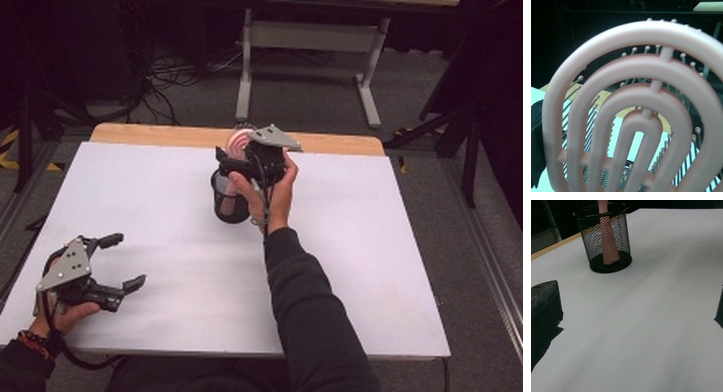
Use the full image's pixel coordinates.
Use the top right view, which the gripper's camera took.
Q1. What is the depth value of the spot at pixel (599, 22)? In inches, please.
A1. 49.5 inches.

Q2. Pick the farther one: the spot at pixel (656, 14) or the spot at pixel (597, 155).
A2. The spot at pixel (656, 14).

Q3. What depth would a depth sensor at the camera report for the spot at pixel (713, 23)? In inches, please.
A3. 53.3 inches.

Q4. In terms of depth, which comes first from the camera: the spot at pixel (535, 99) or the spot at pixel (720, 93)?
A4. The spot at pixel (535, 99).

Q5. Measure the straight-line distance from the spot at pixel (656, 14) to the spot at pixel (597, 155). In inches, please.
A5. 37.4 inches.

